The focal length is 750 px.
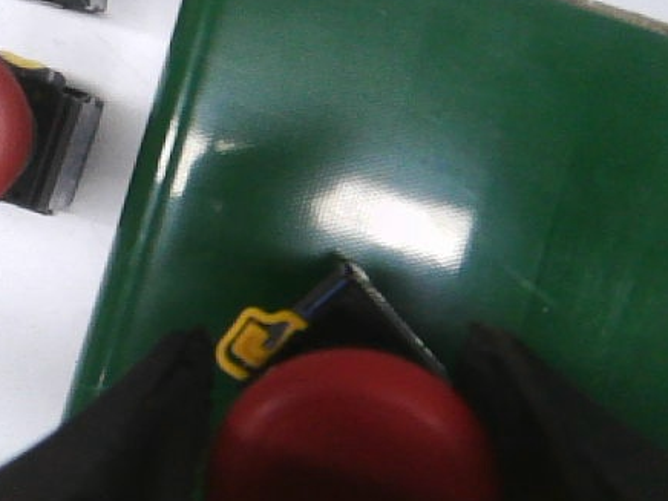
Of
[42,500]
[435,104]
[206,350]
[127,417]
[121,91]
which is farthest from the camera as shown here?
[121,91]

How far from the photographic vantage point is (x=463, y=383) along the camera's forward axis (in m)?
0.126

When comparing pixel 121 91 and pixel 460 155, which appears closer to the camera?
pixel 460 155

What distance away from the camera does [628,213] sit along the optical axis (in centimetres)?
17.5

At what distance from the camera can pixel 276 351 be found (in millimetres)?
140

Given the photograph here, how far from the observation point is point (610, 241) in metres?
0.175

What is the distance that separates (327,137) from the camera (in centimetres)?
16.8

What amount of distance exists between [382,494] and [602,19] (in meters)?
0.123

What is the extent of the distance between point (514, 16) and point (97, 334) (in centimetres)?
11.8

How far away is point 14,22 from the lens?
22.6 cm

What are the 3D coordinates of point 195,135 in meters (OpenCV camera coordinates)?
(-0.031, -0.026, 0.166)

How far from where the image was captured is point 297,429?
100 mm

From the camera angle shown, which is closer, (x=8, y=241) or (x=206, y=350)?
(x=206, y=350)

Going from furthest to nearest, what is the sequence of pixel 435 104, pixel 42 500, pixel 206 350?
pixel 435 104
pixel 206 350
pixel 42 500

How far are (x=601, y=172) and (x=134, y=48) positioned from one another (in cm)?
14.2

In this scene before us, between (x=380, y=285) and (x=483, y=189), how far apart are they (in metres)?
0.032

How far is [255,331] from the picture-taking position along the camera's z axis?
0.459 feet

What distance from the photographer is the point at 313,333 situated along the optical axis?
140 mm

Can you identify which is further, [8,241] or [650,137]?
[8,241]

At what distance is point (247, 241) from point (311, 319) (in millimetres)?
36

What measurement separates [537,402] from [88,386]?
10.9cm

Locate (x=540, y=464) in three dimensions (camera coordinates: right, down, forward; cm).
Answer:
(2.5, 2.6, 9.4)

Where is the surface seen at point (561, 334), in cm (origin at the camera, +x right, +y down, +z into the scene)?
(5.3, 1.9, 17.6)
